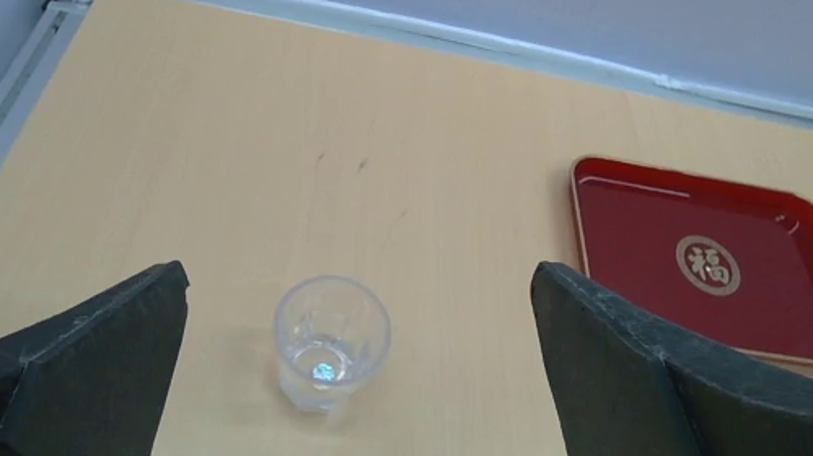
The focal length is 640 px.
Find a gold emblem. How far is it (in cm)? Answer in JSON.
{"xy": [707, 263], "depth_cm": 51.0}
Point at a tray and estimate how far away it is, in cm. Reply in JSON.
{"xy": [740, 263], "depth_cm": 51.8}
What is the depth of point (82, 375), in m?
0.100
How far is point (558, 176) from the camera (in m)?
0.537
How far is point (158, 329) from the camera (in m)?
0.133
